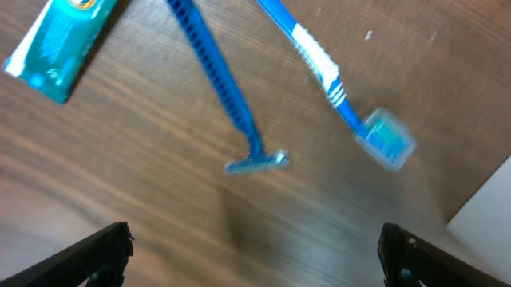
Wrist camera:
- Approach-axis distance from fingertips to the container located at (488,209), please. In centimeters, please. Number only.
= 7.7
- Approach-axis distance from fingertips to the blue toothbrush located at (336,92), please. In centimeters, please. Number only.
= 7.9
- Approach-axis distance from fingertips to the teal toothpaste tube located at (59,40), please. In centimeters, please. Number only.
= 8.1
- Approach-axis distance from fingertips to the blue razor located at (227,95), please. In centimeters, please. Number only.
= 8.4
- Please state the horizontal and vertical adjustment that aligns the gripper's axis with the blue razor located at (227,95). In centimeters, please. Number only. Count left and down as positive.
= (1.7, -3.0)
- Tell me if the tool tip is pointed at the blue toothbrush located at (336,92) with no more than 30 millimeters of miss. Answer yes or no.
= No.
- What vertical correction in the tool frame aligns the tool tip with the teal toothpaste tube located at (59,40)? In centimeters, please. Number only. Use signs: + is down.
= -6.2
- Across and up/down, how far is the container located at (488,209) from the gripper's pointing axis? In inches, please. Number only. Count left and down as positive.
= (-6.7, 2.1)
